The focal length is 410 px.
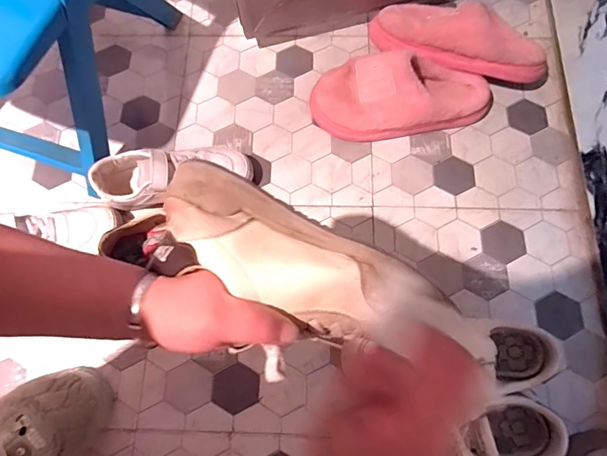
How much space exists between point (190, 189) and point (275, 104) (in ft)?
1.358

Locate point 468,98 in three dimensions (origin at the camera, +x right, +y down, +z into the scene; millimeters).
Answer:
(242, -190, 603)

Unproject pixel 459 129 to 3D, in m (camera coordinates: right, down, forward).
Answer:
(0.238, -0.151, 0.627)

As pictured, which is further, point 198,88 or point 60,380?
point 198,88

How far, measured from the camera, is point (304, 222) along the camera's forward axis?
11.09 inches

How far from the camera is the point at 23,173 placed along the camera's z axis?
625 millimetres

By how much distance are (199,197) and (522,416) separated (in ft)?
1.461

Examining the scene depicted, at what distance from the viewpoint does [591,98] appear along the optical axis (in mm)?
628

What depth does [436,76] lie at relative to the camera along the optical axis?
61.9cm

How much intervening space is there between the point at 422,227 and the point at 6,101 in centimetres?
68.2

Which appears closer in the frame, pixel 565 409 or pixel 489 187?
pixel 565 409

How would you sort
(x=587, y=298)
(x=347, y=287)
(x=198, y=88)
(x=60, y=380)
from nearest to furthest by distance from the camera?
(x=347, y=287)
(x=60, y=380)
(x=587, y=298)
(x=198, y=88)

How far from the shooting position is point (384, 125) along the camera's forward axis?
589 mm

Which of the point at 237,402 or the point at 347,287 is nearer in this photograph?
the point at 347,287

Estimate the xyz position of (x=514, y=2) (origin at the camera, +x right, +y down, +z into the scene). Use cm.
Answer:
(35.9, -38.4, 69.8)

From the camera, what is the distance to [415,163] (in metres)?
0.615

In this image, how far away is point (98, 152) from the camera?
1.782 feet

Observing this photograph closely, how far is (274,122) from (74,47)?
28.1 cm

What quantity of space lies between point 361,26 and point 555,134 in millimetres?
352

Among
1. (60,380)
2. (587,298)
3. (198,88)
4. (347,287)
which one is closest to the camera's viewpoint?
(347,287)

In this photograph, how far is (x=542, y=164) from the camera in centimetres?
60.6

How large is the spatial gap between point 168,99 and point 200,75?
6.4cm

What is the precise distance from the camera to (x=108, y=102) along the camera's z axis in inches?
25.88
